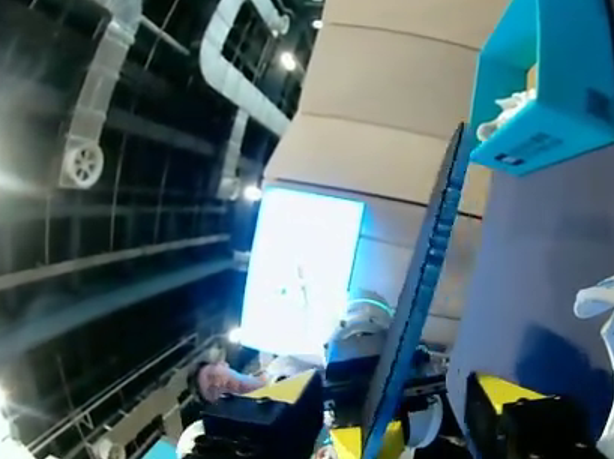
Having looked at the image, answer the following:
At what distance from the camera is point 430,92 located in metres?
2.09

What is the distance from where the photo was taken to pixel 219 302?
734.7cm

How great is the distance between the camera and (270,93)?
6.36m

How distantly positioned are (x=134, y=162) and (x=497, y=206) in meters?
5.37

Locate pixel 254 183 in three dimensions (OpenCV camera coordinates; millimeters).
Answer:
(-1207, -1021, 7029)

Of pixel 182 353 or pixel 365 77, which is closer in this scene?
pixel 365 77

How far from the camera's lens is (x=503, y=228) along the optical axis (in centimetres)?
64.3

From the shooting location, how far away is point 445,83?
205.0cm

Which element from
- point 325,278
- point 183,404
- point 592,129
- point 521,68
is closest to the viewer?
point 592,129

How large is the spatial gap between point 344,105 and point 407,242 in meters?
1.16

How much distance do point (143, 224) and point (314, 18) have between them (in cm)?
510.1

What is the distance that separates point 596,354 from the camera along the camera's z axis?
23.4 cm

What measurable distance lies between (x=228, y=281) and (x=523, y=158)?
24.345 ft

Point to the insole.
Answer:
(427, 251)

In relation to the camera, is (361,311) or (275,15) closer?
(361,311)

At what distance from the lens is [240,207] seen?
7.16m

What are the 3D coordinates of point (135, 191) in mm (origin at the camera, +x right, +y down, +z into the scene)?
(-3016, -698, 4896)

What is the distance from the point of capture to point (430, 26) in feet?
6.56
